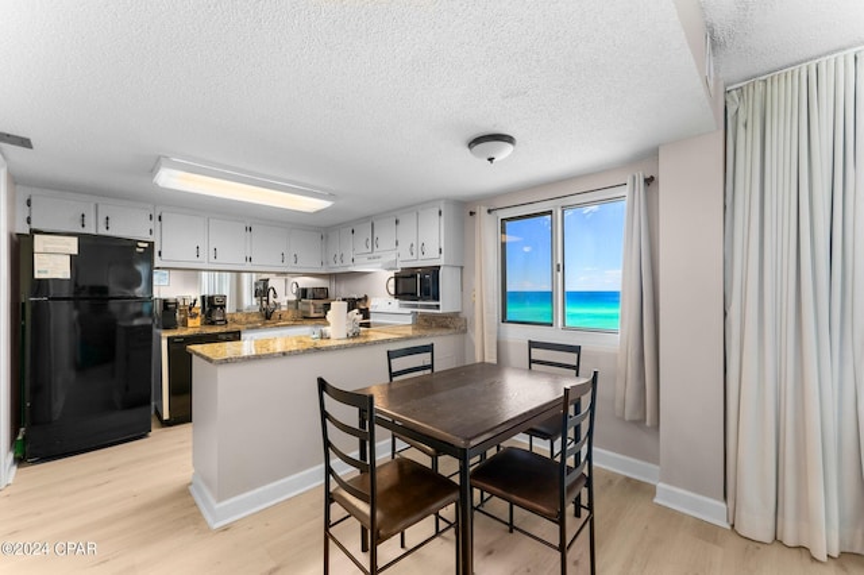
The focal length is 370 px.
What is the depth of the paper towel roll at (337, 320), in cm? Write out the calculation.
Endpoints: (337, 300), (336, 339)
Actual size ≈ 31.0 cm
Size in the image = sqrt((337 - 336)^2 + (339 - 300)^2) = 39 px
Distance = focal length * actual size / size in the image = 370 * 31.0 / 39 = 294.1 cm
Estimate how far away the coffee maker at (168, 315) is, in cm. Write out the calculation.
Endpoints: (166, 298), (166, 329)
Actual size ≈ 34.1 cm
Size in the image = 329 - 298 = 31 px
Distance = focal length * actual size / size in the image = 370 * 34.1 / 31 = 407.0 cm
